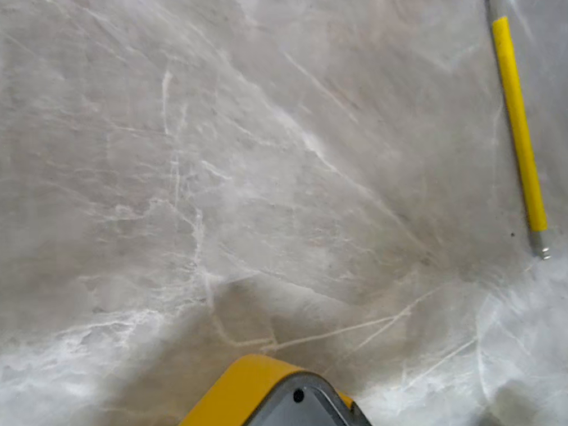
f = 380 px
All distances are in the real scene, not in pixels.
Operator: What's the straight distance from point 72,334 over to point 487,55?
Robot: Straight line: 31.1 centimetres.
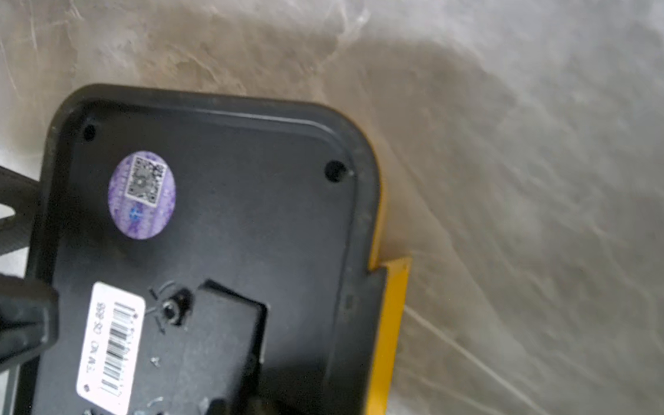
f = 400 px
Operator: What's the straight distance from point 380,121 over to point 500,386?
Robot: Straight line: 7.6 centimetres.
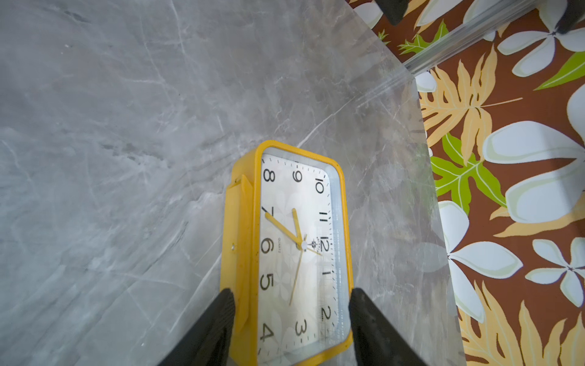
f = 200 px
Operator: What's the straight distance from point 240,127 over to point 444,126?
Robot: Straight line: 54.5 centimetres.
